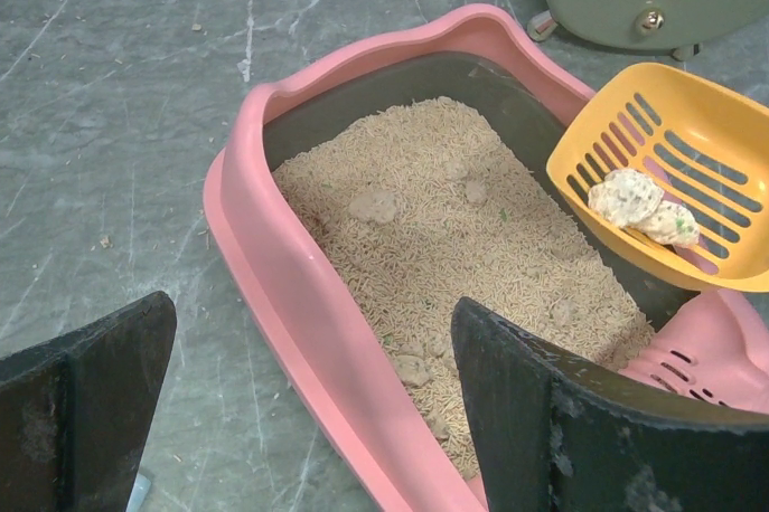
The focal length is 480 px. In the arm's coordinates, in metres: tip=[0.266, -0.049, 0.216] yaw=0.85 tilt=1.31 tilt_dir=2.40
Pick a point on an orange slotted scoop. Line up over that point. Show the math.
Orange slotted scoop: at (666, 125)
Spot straight below the gripper: (297, 377)
Error right in the image ≈ 0.189 m
Error up in the image ≈ 0.121 m
Image right, in the arm's axes = (cos(yaw), sin(yaw)) = (cos(0.85), sin(0.85)) = (0.660, 0.751)
Image up, in the arm's axes = (-sin(yaw), cos(yaw)) = (-0.751, 0.660)
Move = error right · image right + error up · image up = 0.189 · (0.660, 0.751) + 0.121 · (-0.751, 0.660) = (0.034, 0.222) m
Target = tip + move = (0.266, -0.049) + (0.034, 0.222) = (0.300, 0.173) m
Length of the move = √(0.034² + 0.222²) = 0.225 m
Lined up before moving (within 0.02 m)? 0.225 ≥ 0.02, so no
